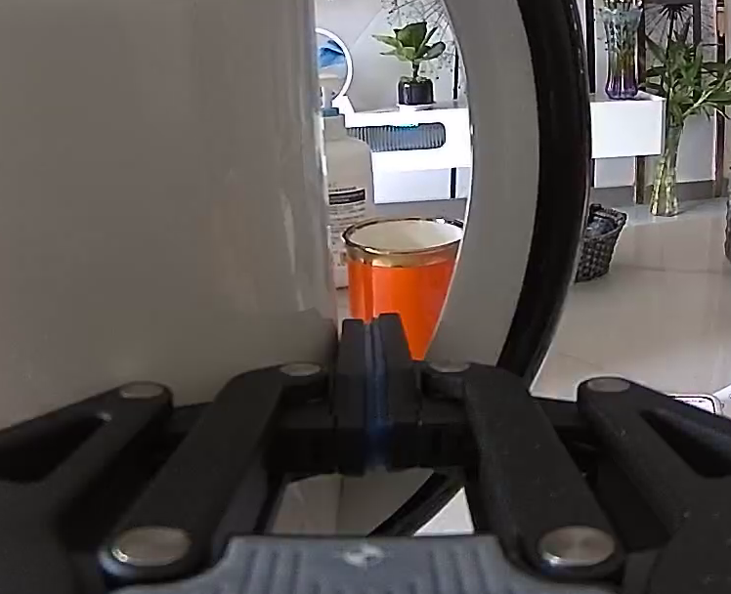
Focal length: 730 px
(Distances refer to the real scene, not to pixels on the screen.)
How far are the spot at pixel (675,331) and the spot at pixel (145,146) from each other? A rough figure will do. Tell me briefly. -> About 51 cm apart.
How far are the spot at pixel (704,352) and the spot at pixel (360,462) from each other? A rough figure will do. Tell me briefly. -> About 46 cm apart.
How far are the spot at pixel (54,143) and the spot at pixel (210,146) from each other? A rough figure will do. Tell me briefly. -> About 2 cm apart.
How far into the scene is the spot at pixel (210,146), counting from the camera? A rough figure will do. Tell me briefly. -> About 10 cm.
